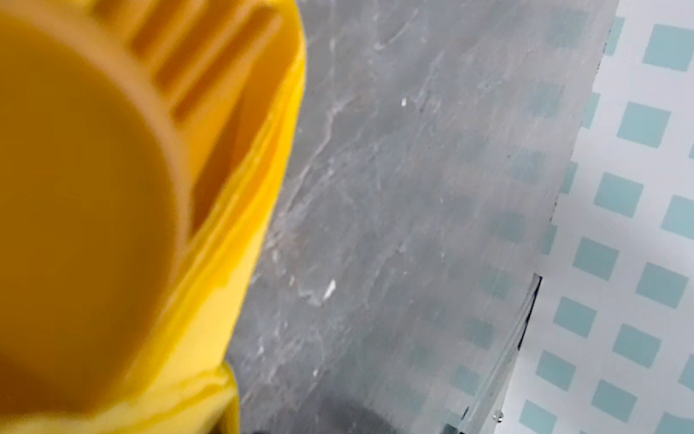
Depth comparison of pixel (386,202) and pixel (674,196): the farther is pixel (674,196).
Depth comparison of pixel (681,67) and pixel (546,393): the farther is pixel (546,393).
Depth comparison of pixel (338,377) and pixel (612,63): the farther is pixel (612,63).
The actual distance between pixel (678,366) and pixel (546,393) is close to 5 inches.
